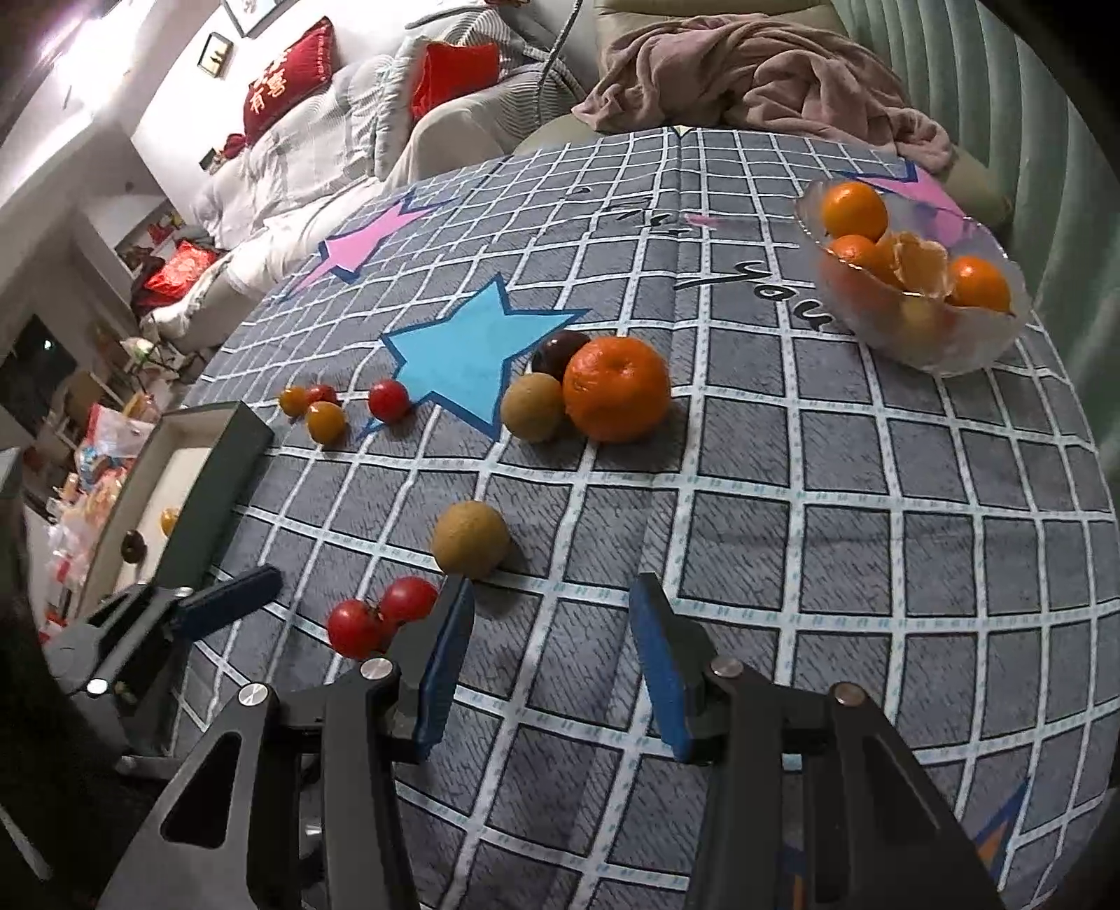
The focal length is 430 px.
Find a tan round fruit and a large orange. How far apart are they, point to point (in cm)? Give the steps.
Tan round fruit: pixel (471, 540), depth ≈ 13.6 cm
Large orange: pixel (617, 400), depth ≈ 14.1 cm
Gap in the image plane ≈ 6.6 cm
Depth gap = 14.1 - 13.6 = 0.5 cm
Straight-line distance = sqrt(gap in the image plane^2 + depth gap^2) = sqrt(6.6^2 + 0.5^2) = 6.6 cm
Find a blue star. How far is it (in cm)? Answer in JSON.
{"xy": [470, 351], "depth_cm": 22.0}
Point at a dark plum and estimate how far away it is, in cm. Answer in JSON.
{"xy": [557, 351], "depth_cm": 16.6}
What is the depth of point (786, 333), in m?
0.167
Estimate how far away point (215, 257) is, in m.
1.735
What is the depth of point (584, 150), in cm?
37.6
